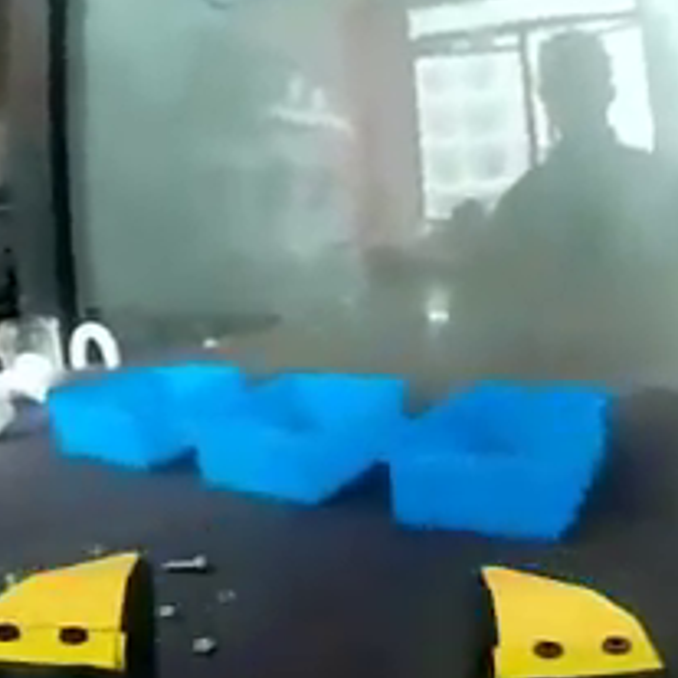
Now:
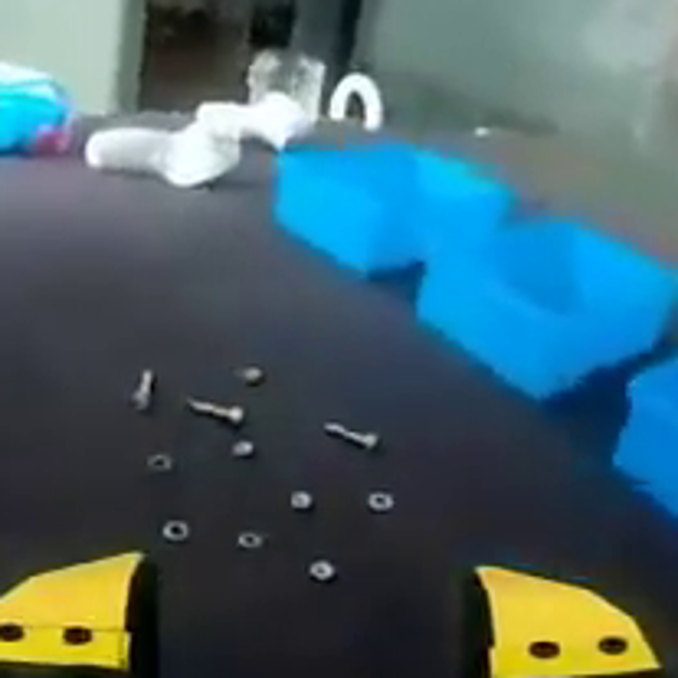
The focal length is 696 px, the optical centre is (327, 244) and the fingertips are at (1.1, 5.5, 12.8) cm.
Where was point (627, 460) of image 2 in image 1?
[403, 511]
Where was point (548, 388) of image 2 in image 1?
[322, 492]
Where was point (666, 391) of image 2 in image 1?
[415, 450]
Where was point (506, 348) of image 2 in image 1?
[279, 478]
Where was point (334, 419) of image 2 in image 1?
[167, 559]
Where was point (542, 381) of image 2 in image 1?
[316, 490]
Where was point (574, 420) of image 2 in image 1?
[351, 503]
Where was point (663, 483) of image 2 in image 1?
[438, 513]
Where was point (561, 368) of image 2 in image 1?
[329, 476]
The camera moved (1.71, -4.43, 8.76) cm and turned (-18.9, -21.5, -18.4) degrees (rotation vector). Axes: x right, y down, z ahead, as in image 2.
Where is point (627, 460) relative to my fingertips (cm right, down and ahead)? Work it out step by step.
Match in image 1: (403, 511)
Lens distortion: large, but it has little effect on this depth
Corrected for the turn = (403, 511) rotated by (18.9, 21.5, 18.4) degrees = (615, 337)
Disparity in y = 337 - 460 = -123 px
Pixels from centre = 337 - 244 = 93 px
Depth = (focal length * move down - pixels from centre * move ahead) / disparity = (696 * (-4.43) - 93 * 8.76) / (-123) = (-3083.28 - 814.68) / (-123) = -3897.96 / (-123) = 31.7 cm
Right of the camera ~ 15.2 cm
Down from the camera ~ 10.9 cm
Offset = (right, down, depth) - fingertips = (15.2, 10.9, 31.7) - (1.1, 5.5, 12.8) = (14.1, 5.4, 18.9) cm
Between the fingers? no
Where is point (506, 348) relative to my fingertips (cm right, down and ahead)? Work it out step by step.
Match in image 1: (279, 478)
Lens distortion: too large to triangulate
Depth ~ 38.2 cm
Right of the camera ~ 10.1 cm
Down from the camera ~ 5.9 cm
Offset = (right, down, depth) - fingertips = (10.1, 5.9, 38.2) - (1.1, 5.5, 12.8) = (9.0, 0.4, 25.4) cm
Between the fingers? no
